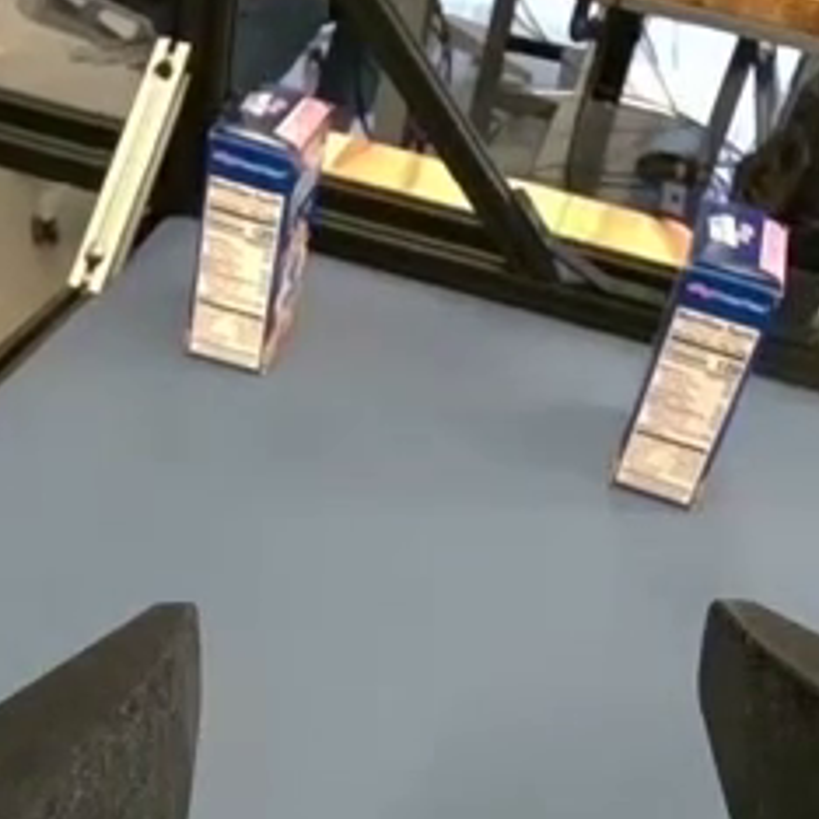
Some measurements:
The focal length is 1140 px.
how long is the blue box at <722, 306> actually, not in the image
=> 13.4 cm or so.
Ignore everything else; how wide is the blue box at <722, 306>?
=> Best guess: 3.8 cm.
Estimate depth: the blue box at <722, 306>.
=> Estimated at 47.4 cm.
